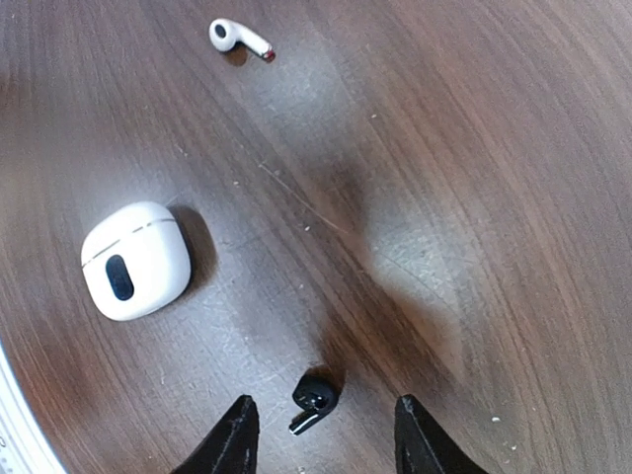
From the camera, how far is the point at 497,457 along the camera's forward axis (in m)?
0.116

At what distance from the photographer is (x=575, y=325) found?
11.4cm

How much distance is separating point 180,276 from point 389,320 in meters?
0.084

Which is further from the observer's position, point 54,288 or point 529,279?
point 54,288

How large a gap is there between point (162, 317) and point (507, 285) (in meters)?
0.149

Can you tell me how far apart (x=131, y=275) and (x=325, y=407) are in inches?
3.61

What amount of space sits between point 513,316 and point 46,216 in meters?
0.247

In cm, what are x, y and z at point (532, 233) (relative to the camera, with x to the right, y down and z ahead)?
(8.7, -0.1, 11.8)

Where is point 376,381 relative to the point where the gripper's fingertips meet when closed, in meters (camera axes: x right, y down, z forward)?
(0.021, 0.005, 0.033)

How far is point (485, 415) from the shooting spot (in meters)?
0.118

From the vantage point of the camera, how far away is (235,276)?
0.441ft

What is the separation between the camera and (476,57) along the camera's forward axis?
12.3cm

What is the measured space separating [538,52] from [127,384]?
0.855 feet

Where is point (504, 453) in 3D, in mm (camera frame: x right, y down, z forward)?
(84, 101, 115)

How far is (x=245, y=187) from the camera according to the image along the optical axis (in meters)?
0.135

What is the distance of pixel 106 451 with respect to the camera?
0.470 ft

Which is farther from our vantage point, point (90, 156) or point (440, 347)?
point (90, 156)

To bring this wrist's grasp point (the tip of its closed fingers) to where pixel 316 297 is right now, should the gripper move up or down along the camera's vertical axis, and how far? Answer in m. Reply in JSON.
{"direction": "up", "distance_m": 0.030}

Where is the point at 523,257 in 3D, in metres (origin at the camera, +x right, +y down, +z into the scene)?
(0.082, 0.009, 0.119)

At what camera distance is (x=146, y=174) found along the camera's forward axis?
0.142m

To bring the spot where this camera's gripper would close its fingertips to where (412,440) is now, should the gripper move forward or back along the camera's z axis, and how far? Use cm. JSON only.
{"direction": "back", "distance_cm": 1.8}

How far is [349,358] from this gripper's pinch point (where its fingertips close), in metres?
0.037

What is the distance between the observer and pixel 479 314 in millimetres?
121

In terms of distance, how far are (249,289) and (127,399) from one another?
0.097 m
